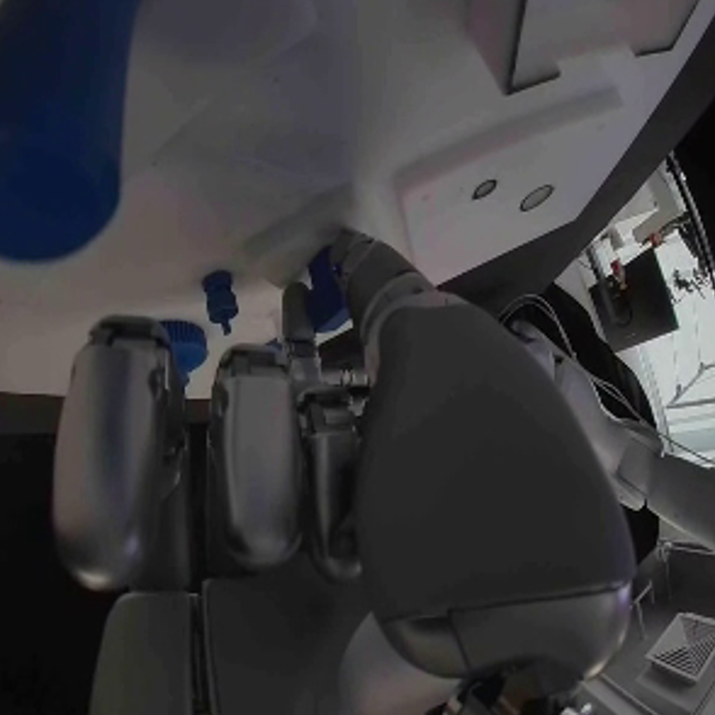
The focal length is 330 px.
How much more depth does the spot at pixel (455, 261) have than the spot at pixel (451, 176) in cm? Digits only.
10.2

how much further is the spot at pixel (609, 300) than the spot at pixel (341, 132) from the cam
I need it in cm. Digits only.
129.3

What's the distance between the spot at pixel (446, 88) and the spot at pixel (609, 300) in cm? Digits only.
183.3

depth from camera for the spot at pixel (336, 91)
I need it in cm. Digits only.
7.8

How far is the spot at pixel (451, 176) located from the spot at pixel (455, 261) in cm? Digits only.
10.7

